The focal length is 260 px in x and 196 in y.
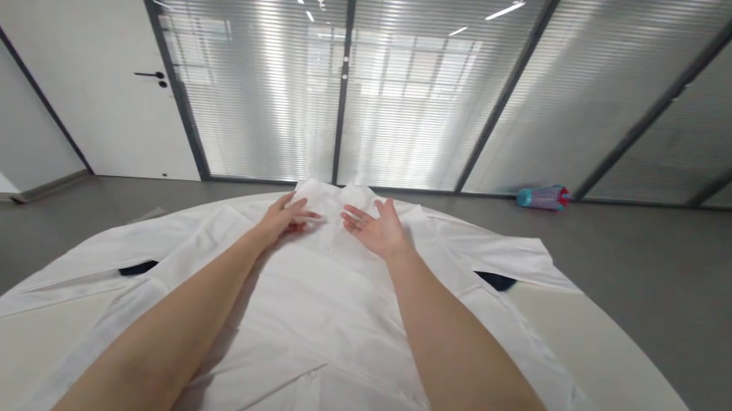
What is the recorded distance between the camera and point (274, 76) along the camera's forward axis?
3.421 m

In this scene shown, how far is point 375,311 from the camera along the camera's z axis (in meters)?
0.333

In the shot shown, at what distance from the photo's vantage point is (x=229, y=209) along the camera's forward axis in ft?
1.643

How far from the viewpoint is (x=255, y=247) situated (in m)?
0.378

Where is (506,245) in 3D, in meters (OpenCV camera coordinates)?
(0.250, 0.095, 0.499)

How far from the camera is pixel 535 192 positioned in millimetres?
2325

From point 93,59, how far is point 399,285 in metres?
2.469

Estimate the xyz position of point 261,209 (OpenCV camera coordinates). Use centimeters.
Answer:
(-21.5, 1.0, 51.7)

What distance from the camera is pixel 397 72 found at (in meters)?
6.430

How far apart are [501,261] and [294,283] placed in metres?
0.339

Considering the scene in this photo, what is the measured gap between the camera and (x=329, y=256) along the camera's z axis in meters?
0.419

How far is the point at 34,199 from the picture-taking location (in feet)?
5.933

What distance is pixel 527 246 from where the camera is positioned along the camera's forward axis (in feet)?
1.671

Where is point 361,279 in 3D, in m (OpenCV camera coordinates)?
(-0.009, 0.144, 0.382)
